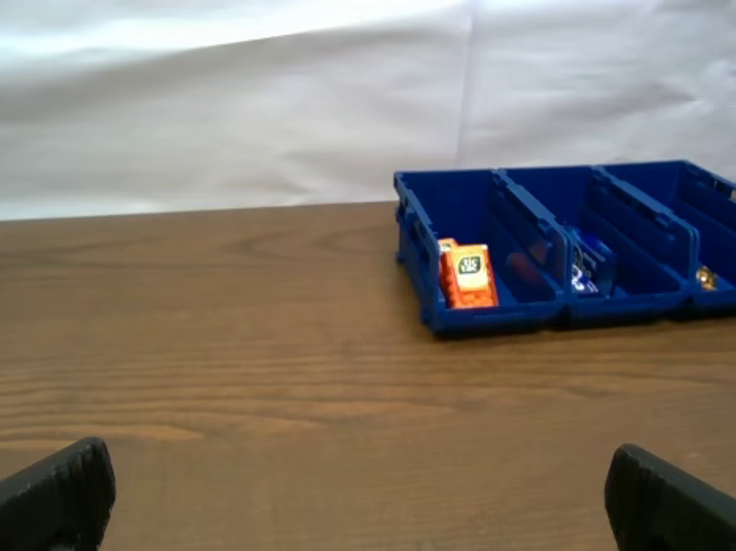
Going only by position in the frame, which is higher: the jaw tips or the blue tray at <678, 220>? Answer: The blue tray at <678, 220>
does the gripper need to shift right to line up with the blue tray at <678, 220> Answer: Yes
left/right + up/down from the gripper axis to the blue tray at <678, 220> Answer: 23.1 centimeters to the right and 5.4 centimeters down
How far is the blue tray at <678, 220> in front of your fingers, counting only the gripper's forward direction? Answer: 31.4 centimeters
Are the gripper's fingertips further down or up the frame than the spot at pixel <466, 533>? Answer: Up
